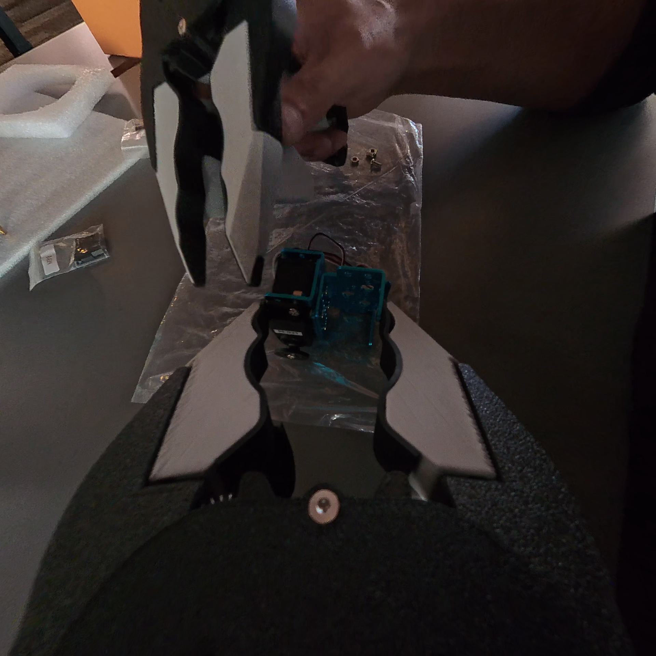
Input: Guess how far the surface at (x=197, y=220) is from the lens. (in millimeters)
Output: 154mm
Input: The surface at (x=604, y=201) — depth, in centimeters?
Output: 22.4cm
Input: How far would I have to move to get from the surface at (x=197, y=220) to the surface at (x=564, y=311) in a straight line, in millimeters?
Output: 239mm
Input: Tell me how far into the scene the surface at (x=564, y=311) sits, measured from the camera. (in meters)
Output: 0.185m
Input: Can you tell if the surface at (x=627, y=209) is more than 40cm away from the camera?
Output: no
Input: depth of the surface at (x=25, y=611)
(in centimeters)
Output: 13.0cm
